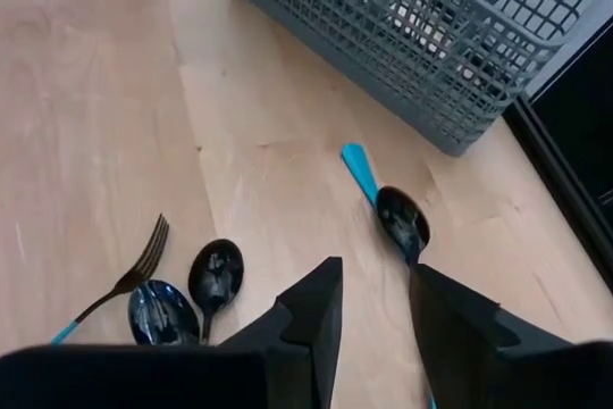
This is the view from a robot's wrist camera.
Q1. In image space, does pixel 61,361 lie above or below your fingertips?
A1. below

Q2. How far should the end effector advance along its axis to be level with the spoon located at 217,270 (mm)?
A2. 117 mm

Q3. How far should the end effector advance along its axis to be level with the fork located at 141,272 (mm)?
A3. 114 mm

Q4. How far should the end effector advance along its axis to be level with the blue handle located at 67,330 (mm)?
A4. 82 mm

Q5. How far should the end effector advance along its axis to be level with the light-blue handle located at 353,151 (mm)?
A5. 221 mm

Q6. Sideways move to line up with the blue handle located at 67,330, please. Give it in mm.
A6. left: 176 mm

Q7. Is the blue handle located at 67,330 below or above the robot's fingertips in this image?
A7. below

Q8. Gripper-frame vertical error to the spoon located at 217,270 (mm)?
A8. down: 69 mm

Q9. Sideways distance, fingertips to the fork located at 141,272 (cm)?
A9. left: 14.4 cm

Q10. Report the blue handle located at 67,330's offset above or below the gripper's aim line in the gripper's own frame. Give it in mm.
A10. down: 89 mm

